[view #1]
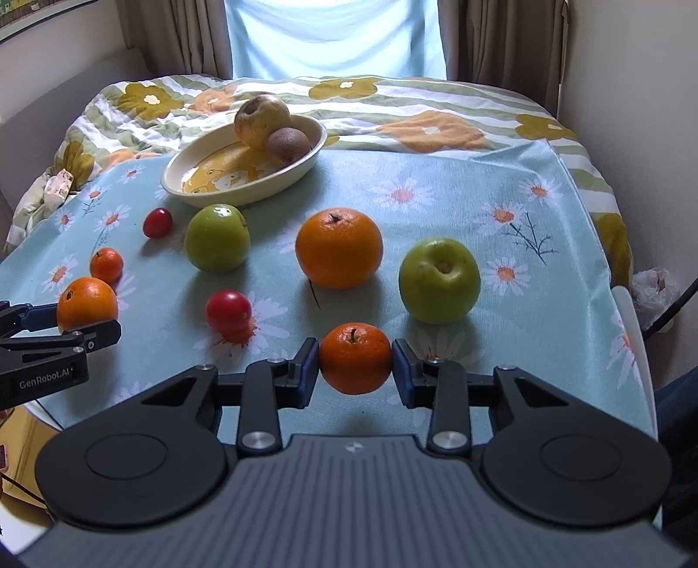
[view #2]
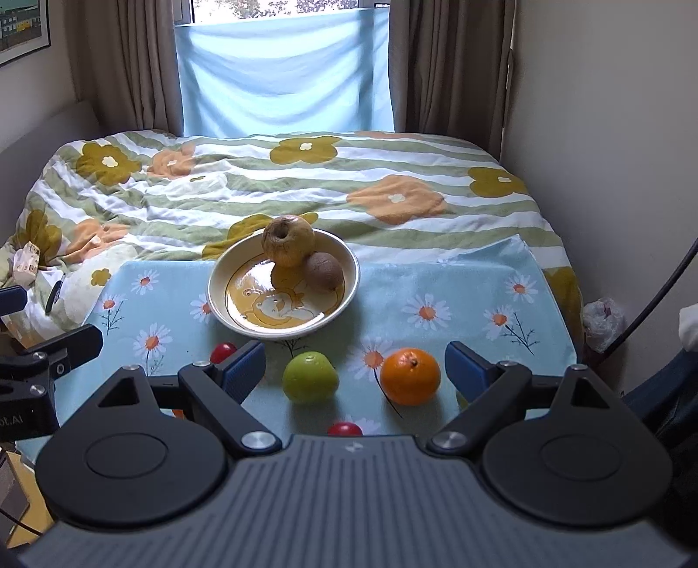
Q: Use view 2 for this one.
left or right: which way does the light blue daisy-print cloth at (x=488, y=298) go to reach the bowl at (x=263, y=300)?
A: left
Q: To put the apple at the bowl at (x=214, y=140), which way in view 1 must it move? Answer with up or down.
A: up
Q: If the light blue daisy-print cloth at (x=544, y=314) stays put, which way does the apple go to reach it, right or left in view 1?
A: right
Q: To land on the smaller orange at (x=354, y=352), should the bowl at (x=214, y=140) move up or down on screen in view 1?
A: down
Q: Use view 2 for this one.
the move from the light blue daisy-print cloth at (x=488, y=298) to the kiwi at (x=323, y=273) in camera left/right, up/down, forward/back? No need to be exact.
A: left: 219 mm, up: 35 mm, back: 16 mm
